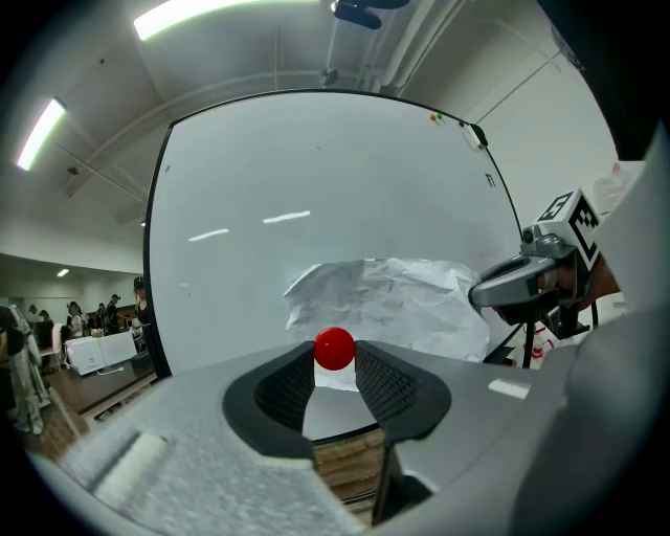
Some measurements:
Can you see a small round red magnet? Write 1 for yes and 0 for no. Answer: 1
